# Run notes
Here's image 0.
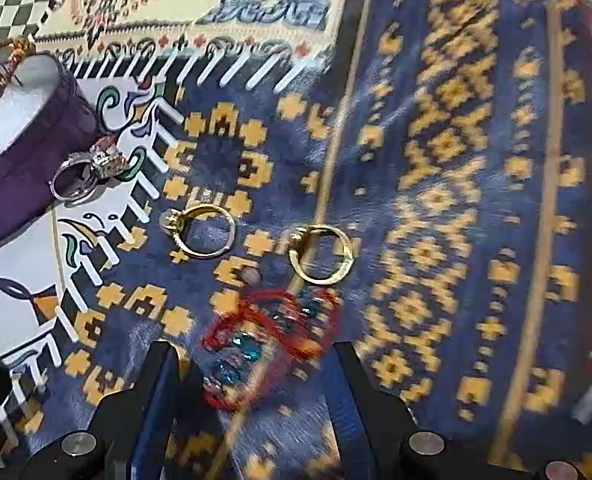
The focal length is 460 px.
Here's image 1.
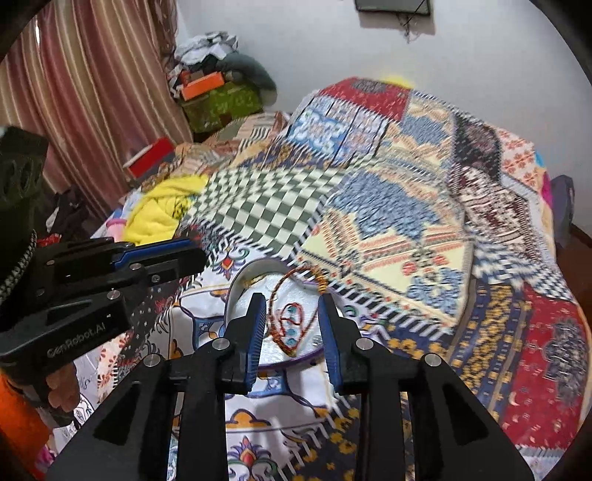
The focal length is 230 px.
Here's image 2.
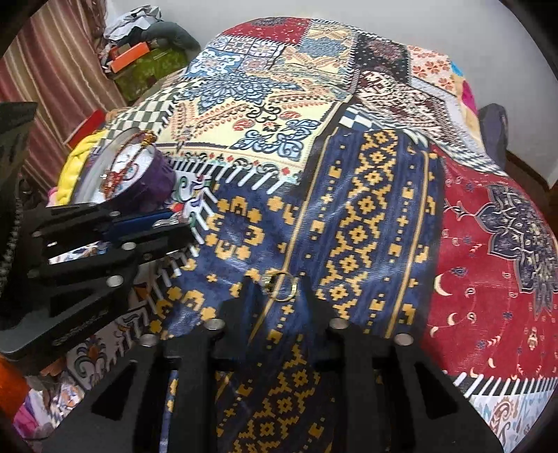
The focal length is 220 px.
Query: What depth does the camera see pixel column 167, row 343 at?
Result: 2.7 inches.
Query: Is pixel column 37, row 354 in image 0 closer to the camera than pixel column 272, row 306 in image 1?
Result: Yes.
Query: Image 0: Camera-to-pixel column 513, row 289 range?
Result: 4.6 inches.
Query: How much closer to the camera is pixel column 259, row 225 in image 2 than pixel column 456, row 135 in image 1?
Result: 10.3 inches.
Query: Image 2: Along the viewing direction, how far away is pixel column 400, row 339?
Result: 2.5 inches.
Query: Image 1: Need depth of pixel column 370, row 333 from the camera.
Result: 7.0 inches.
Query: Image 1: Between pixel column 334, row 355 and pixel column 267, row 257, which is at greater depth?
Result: Pixel column 267, row 257.
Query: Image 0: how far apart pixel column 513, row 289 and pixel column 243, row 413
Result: 3.2 inches.
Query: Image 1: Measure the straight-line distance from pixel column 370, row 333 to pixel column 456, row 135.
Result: 20.8 inches.
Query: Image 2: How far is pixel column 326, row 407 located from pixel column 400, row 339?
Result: 2.0 inches.
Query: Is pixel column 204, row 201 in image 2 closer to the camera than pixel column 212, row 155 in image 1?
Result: Yes.
